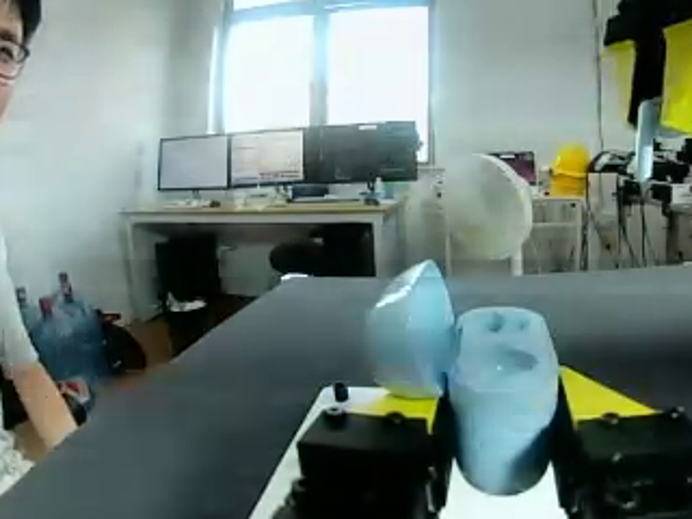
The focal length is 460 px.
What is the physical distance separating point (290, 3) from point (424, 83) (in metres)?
1.150

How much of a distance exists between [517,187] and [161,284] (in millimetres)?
2420

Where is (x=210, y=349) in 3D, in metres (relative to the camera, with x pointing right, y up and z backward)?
(-0.149, -0.095, -0.468)

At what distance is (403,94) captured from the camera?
2.747 metres

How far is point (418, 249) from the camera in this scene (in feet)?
8.898

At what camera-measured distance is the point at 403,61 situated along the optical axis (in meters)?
2.712

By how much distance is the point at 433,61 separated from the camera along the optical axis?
8.534 ft

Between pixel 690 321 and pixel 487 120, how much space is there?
2420mm

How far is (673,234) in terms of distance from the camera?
1469mm

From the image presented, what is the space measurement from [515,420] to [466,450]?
16 mm

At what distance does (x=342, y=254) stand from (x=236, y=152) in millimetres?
1006

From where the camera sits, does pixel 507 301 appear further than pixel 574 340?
Yes

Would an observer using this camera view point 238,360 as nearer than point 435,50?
Yes

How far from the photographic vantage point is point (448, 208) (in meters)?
1.421

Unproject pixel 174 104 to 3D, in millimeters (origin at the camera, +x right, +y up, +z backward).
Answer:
(-1268, 990, -2913)

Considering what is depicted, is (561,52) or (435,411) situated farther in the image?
(561,52)

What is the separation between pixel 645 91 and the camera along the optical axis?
134mm

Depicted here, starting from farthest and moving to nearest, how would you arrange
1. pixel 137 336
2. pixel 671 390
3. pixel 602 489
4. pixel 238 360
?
pixel 137 336, pixel 238 360, pixel 671 390, pixel 602 489

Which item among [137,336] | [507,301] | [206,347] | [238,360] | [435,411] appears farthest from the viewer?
[137,336]

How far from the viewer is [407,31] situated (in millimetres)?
2670

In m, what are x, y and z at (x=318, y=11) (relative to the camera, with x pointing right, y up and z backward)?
(-0.283, 1.638, -2.792)

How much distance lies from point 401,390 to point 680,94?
11.9 centimetres

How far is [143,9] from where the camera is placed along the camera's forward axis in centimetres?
245.9
